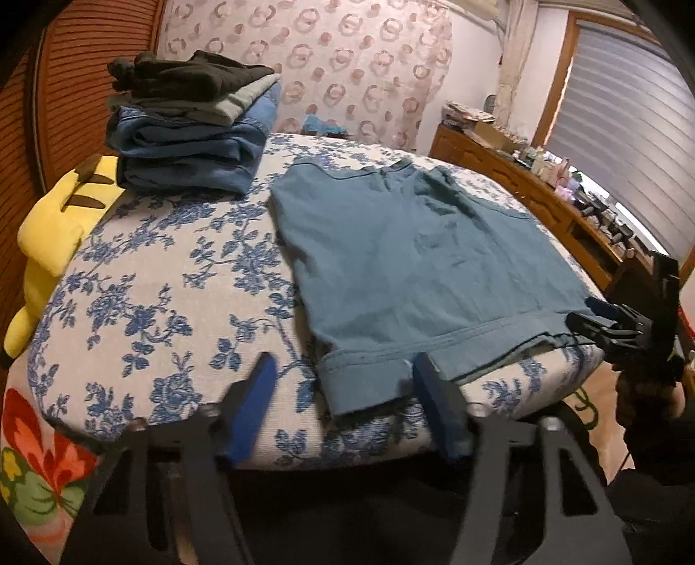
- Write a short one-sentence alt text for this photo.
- Robot grippers face a blue-grey garment laid out on a floral-patterned surface, with a stack of folded clothes nearby.
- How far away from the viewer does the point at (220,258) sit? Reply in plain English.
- Approximately 6.6 in.
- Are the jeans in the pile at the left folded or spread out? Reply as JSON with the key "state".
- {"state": "folded"}
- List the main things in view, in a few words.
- Garments, folded clothes, yellow plush toy, wooden cabinet, window blind, grippers
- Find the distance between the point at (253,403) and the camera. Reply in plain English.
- Roughly 3.4 in from the viewpoint.
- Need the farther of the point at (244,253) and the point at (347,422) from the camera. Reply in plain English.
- The more distant is the point at (244,253).
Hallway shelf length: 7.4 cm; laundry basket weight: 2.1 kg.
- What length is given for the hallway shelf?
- 7.4 cm
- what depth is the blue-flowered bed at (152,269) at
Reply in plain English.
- It's about 5.7 in away.
